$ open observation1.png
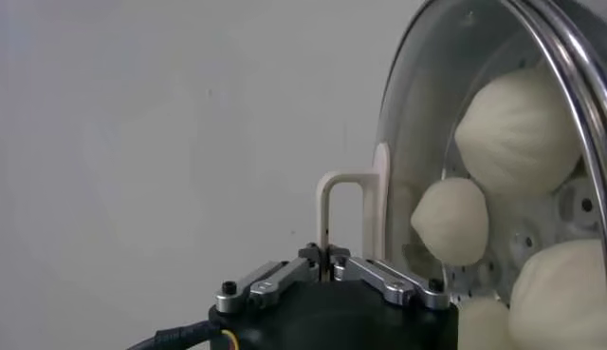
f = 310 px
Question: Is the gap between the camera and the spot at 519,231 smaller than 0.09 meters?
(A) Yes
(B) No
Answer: (B) No

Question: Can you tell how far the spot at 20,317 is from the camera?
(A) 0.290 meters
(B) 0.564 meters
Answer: (B) 0.564 meters

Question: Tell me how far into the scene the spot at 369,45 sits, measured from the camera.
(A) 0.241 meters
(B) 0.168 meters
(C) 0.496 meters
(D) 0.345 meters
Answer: (C) 0.496 meters

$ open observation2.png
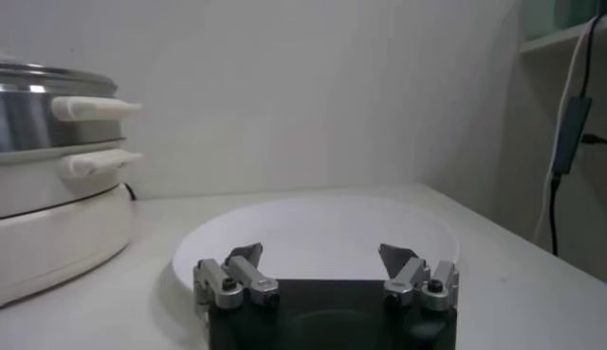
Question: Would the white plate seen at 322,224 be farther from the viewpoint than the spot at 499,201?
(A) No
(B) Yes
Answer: (A) No

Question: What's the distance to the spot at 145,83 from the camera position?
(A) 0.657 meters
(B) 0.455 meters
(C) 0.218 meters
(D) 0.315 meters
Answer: (A) 0.657 meters

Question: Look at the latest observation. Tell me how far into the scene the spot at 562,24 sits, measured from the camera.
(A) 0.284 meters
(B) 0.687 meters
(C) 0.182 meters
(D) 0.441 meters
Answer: (B) 0.687 meters

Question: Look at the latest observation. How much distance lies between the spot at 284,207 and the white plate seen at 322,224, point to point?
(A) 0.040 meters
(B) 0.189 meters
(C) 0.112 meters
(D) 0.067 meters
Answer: (D) 0.067 meters

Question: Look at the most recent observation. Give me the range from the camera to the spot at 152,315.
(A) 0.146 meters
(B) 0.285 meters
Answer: (B) 0.285 meters

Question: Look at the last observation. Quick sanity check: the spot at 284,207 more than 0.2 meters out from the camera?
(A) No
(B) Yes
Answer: (B) Yes

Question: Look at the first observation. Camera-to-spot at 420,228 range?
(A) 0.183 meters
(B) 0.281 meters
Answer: (B) 0.281 meters

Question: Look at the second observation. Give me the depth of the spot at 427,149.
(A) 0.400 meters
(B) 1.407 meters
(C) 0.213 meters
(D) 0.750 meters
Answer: (D) 0.750 meters

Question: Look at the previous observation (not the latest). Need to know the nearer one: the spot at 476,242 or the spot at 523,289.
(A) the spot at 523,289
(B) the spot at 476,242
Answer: (A) the spot at 523,289

